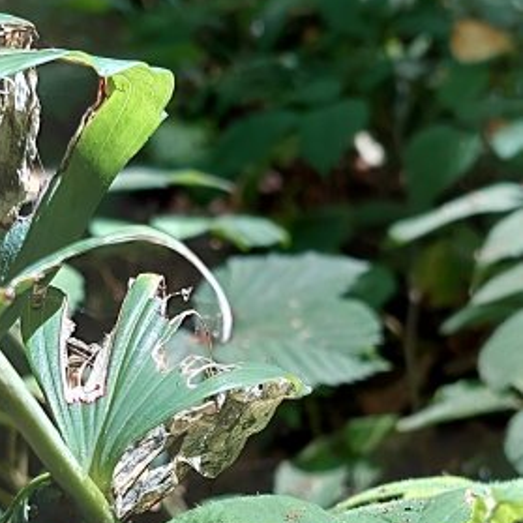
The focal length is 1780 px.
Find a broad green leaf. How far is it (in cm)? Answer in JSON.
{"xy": [124, 379], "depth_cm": 22.8}
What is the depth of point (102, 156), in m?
0.22
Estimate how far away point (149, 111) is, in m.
0.22
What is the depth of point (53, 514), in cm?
22.5
